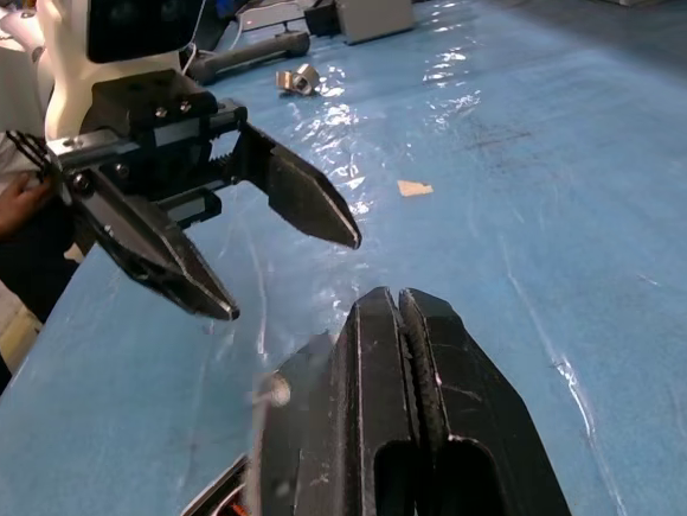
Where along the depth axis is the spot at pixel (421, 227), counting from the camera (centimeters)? 31.0 centimeters
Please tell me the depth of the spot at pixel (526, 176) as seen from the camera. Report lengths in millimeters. 331 millimeters
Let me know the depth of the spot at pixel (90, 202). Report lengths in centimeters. 15.6 centimeters
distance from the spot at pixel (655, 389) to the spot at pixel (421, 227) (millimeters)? 160 millimeters
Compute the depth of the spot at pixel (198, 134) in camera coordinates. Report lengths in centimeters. 18.3 centimeters
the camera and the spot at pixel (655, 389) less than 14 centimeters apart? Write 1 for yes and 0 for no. 0
